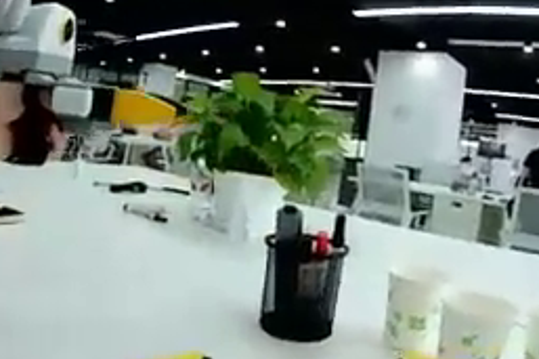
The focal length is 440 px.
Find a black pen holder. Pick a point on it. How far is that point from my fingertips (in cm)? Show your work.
Where the fingertips would meet: pixel (322, 343), depth ~ 12.8 cm
Black pen holder: pixel (303, 284), depth ~ 42.7 cm
Ahead = object depth - fingertip depth = 42.7 - 12.8 = 29.9 cm
Right of the fingertips ~ 0.6 cm
Down from the fingertips ~ 6.5 cm
Straight-line distance = sqrt(ahead**2 + right**2 + down**2) = sqrt(29.9**2 + 0.6**2 + 6.5**2) = 30.6 cm
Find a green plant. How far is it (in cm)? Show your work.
Location: (250, 131)
Opposite edges: (252, 173), (275, 92)
Span in the image = sqrt((275 - 252)**2 + (173 - 92)**2) = 84 px
True span ~ 16.8 cm
Distance from the camera = focal length * true span / span in the image = 440 * 16.8 / 84 = 88.0 cm
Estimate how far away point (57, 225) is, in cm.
73.2
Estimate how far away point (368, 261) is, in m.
0.829
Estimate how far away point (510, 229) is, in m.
2.559
